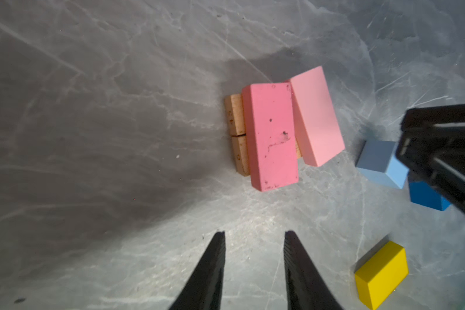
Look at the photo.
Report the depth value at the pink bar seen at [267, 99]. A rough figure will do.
0.12 meters.

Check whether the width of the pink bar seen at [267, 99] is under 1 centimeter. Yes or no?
No.

